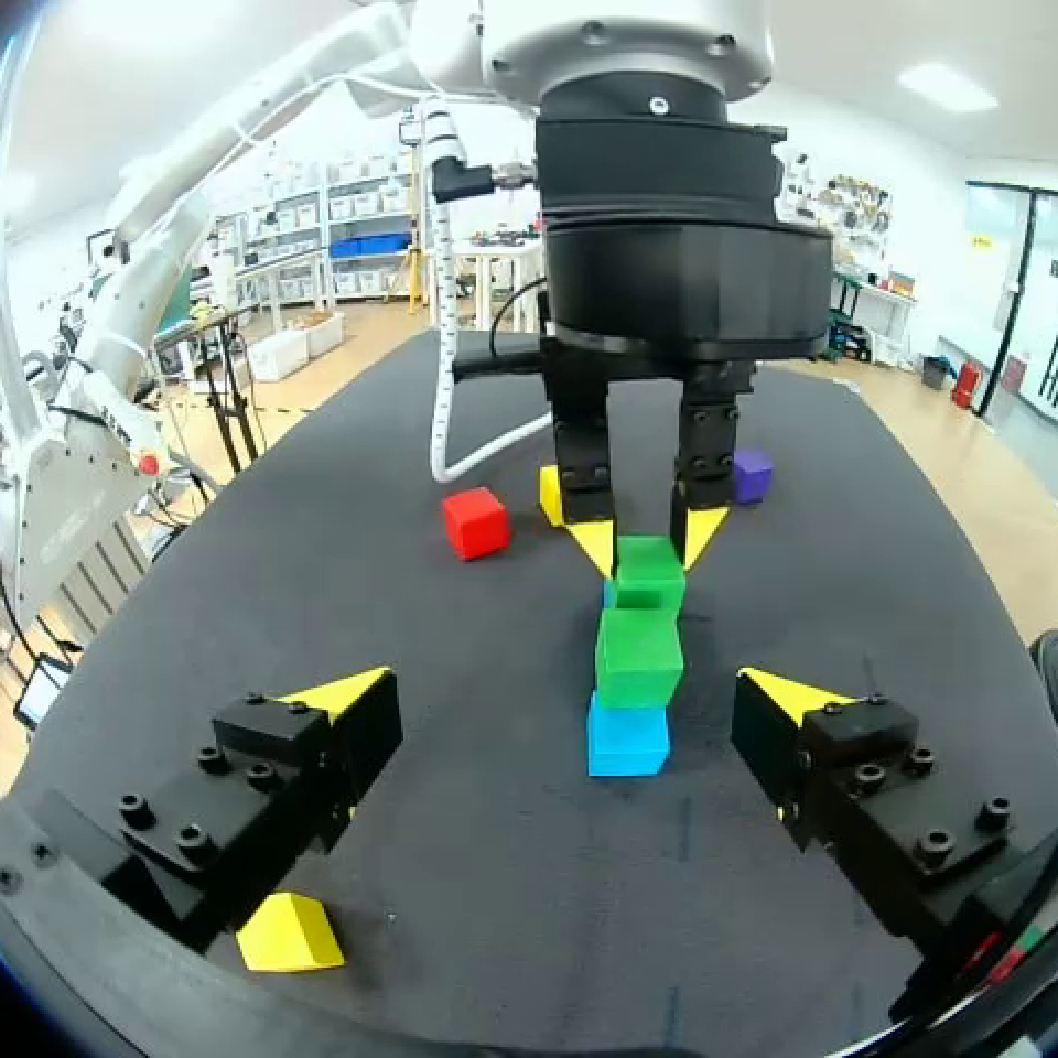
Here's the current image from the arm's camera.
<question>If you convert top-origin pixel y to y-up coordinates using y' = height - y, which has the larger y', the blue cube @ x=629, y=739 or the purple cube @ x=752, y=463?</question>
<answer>the purple cube</answer>
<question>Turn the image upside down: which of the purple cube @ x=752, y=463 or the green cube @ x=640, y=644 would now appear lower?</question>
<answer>the purple cube</answer>
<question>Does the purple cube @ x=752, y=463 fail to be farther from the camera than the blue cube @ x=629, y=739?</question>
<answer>no</answer>
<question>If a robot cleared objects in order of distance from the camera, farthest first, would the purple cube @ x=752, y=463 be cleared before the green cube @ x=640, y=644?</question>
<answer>yes</answer>
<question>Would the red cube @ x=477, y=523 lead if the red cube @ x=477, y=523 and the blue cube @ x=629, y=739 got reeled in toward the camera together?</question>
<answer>no</answer>
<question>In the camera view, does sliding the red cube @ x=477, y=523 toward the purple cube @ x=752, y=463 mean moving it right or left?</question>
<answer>right</answer>
